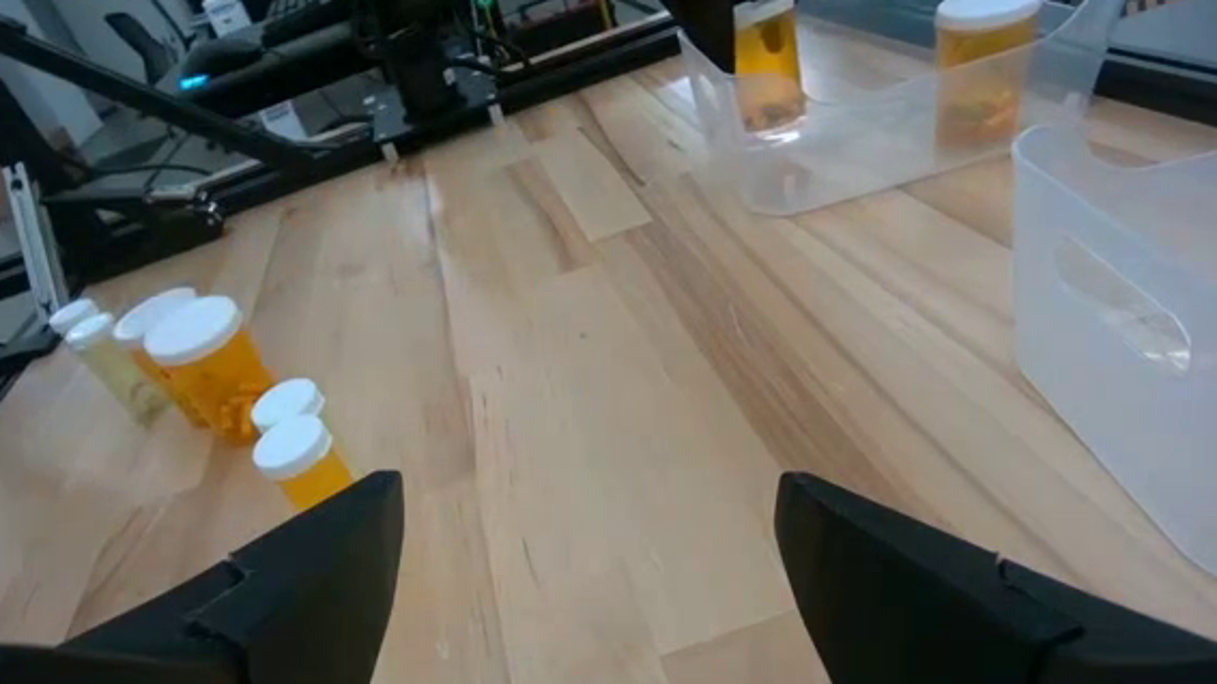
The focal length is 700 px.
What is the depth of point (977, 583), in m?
0.07
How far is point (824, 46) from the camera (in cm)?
56.5
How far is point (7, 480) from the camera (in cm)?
40.6
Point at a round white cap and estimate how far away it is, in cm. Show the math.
Position in the image: (295, 442)
Endpoints: (258, 469), (324, 425)
Size in pixels = √((324 − 258)² + (469 − 425)²) = 79 px
True size ≈ 2.6 cm
Distance = focal length × true size ÷ size in pixels = 700 × 2.6 ÷ 79 = 23.0 cm
